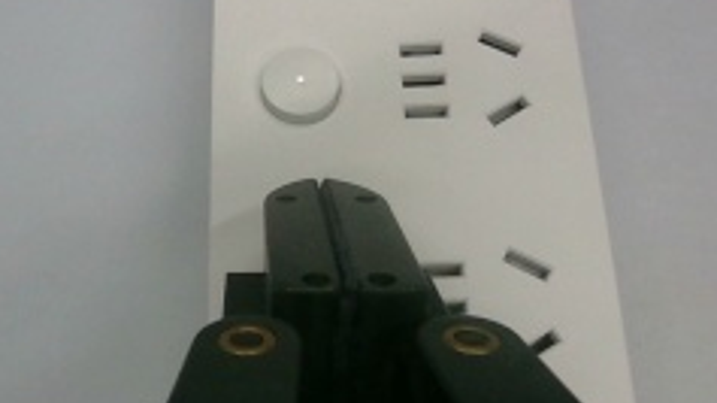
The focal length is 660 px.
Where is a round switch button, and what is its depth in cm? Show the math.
Position in the image: (304, 80)
Edge pixels: (258, 86), (340, 86)
Apparent span = 340 - 258 = 82 px
Real span ~ 1.5 cm
Distance = focal length * real span / apparent span = 660 * 1.5 / 82 = 12.1 cm
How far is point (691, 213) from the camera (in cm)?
14.1
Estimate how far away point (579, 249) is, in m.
0.110
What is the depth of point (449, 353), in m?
0.075
